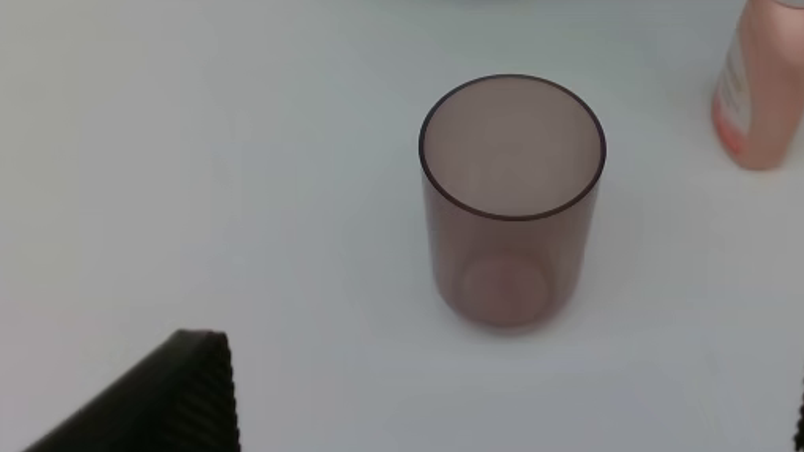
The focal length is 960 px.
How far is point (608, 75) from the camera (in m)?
0.512
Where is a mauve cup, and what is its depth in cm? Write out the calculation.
Pixel: (514, 196)
Endpoints: (512, 75), (512, 332)
Size in pixels = 332 - 75 = 257 px
True size ≈ 10.9 cm
Depth = focal length · true size / size in pixels = 960 · 10.9 / 257 = 40.7 cm
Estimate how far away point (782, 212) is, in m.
0.457
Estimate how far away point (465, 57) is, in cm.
51.8
